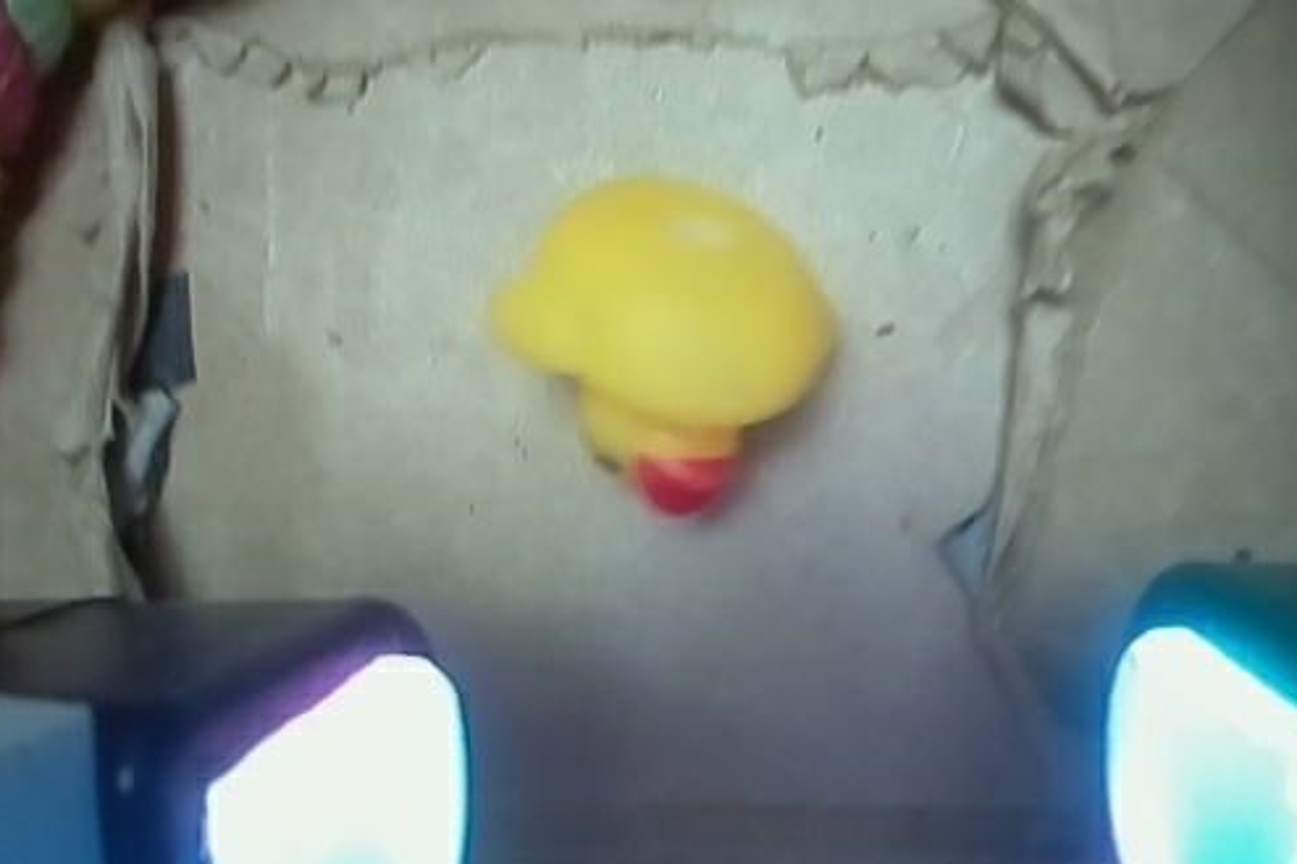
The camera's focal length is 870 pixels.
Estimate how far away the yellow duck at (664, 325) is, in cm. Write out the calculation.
Physical size ≈ 3.1 cm
Edges: (548, 227), (771, 416)
Size in pixels = √((771 - 548)² + (416 - 227)²) = 292 px
Distance = focal length · physical size / size in pixels = 870 · 3.1 / 292 = 9.2 cm
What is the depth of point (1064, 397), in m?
0.099
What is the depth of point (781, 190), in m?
0.104
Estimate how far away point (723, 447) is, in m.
0.092
